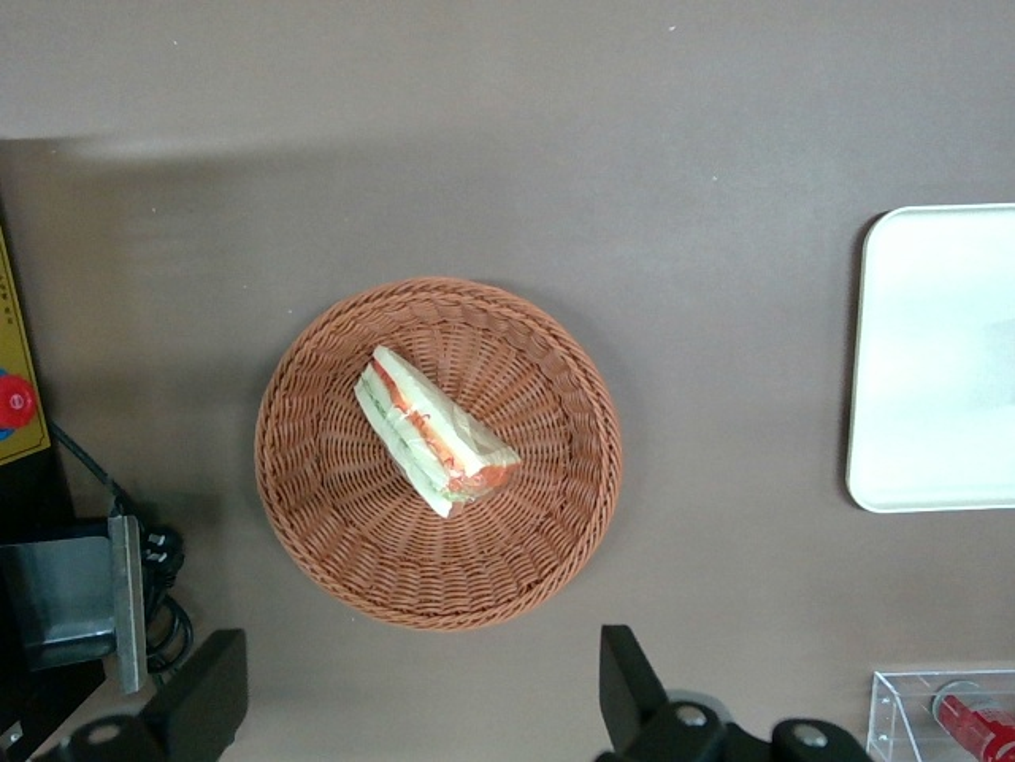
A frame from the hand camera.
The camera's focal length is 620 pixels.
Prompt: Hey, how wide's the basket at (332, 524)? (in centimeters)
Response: 28.9 centimeters

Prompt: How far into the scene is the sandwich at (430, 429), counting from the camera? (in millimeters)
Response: 433 millimeters

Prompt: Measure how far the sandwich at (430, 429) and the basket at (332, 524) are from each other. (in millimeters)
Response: 165 millimeters

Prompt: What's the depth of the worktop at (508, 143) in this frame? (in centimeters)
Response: 49.6 centimeters

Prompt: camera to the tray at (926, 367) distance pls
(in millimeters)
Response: 530 millimeters

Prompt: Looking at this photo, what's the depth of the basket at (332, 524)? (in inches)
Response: 20.9 inches

